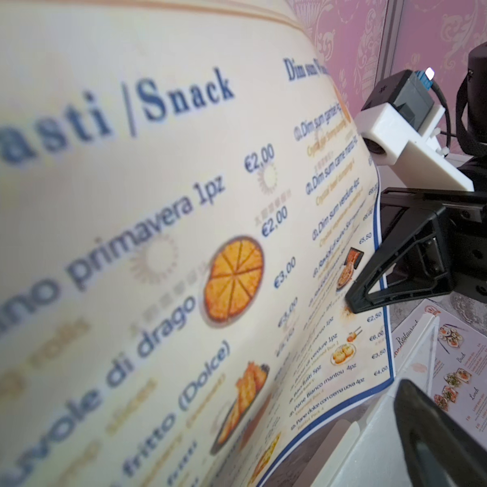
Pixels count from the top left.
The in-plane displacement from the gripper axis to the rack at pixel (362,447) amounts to 6.6 centimetres right and 13.9 centimetres down.
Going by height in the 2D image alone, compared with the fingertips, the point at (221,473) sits lower.
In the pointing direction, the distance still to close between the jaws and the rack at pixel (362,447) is 5.7 centimetres.
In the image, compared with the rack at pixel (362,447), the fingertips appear higher.
